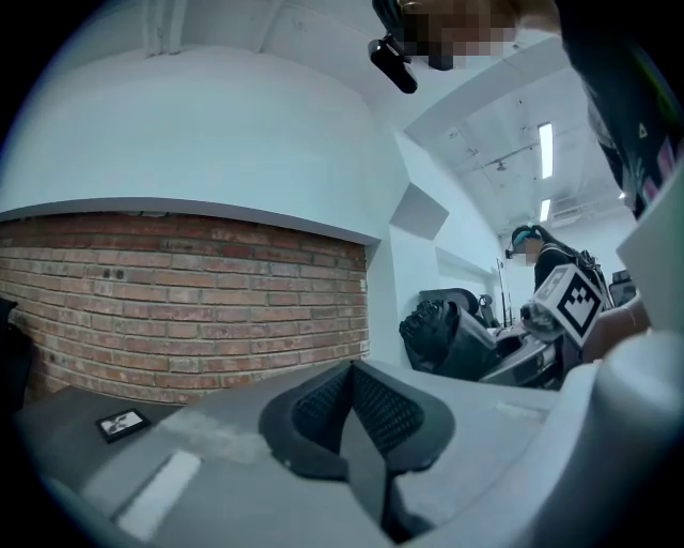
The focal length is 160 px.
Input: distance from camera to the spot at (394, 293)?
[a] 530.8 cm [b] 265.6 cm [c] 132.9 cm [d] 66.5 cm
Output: d
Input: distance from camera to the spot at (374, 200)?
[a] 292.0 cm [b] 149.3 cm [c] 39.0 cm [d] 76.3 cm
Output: d
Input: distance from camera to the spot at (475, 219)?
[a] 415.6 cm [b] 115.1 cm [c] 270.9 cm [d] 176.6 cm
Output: d
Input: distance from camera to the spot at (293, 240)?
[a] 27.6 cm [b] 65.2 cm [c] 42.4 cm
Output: b
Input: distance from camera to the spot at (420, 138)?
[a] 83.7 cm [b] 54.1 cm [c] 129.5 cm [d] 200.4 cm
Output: a
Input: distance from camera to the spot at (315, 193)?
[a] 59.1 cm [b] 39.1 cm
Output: a
